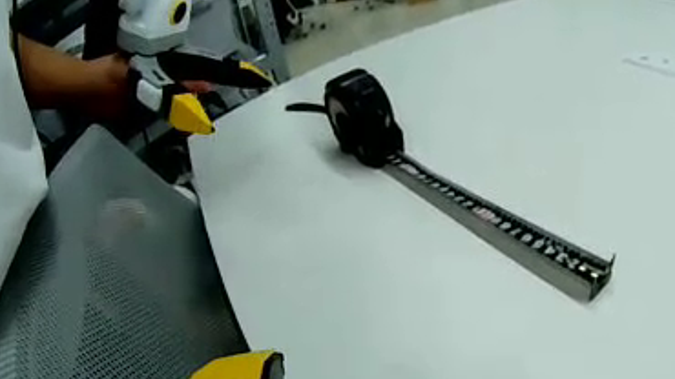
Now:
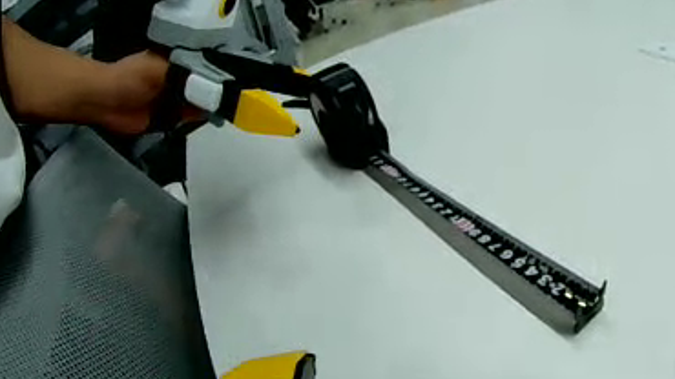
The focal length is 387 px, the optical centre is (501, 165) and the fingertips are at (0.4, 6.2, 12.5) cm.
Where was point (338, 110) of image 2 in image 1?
[359, 112]
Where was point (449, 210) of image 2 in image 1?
[470, 202]
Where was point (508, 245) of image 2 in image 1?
[526, 229]
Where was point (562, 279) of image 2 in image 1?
[576, 256]
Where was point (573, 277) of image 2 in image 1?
[586, 254]
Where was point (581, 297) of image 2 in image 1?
[594, 269]
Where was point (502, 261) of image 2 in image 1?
[523, 243]
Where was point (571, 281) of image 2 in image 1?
[584, 257]
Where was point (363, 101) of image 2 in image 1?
[382, 104]
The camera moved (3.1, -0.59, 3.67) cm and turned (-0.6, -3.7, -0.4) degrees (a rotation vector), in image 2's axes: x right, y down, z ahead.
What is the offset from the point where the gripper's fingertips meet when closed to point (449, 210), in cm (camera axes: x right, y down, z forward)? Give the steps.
Same point in image 1: (470, 202)
Lens distortion: small
Without the rotation = (470, 202) rotated by (0.6, 3.7, 0.4) degrees = (495, 198)
Parallax in x = 495 − 449 = 46 px
Pixels from centre = 495 − 501 = -6 px
Depth = (focal length × move right − pixels from centre × move ahead) / parallax = (387 × 3.1 − (-6) × 3.67) / 46 = (1199.7 − (-22.02)) / 46 = 1221.72 / 46 = 26.6 cm
Right of the camera = (x − centre x) × depth / focal length = (449 − 501) × 26.6 / 387 = -3.6 cm
Down from the camera = (y − centre y) × depth / focal length = (210 − 165) × 26.6 / 387 = 3.1 cm
Offset = (right, down, depth) − fingertips = (-3.6, 3.1, 26.6) − (0.4, 6.2, 12.5) = (-4.0, -3.1, 14.1) cm
Between the fingers? no
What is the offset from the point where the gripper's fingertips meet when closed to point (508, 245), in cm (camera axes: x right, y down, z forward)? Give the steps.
Same point in image 1: (526, 229)
Lens distortion: small
Without the rotation = (526, 229) rotated by (0.6, 3.7, 0.4) degrees = (551, 225)
Parallax in x = 551 − 508 = 43 px
Pixels from centre = 551 − 501 = 50 px
Depth = (focal length × move right − pixels from centre × move ahead) / parallax = (387 × 3.1 − 50 × 3.67) / 43 = (1199.7 − 183.5) / 43 = 1016.2 / 43 = 23.6 cm
Right of the camera = (x − centre x) × depth / focal length = (508 − 501) × 23.6 / 387 = 0.4 cm
Down from the camera = (y − centre y) × depth / focal length = (245 − 165) × 23.6 / 387 = 4.9 cm
Offset = (right, down, depth) − fingertips = (0.4, 4.9, 23.6) − (0.4, 6.2, 12.5) = (0.0, -1.3, 11.1) cm
Between the fingers? no
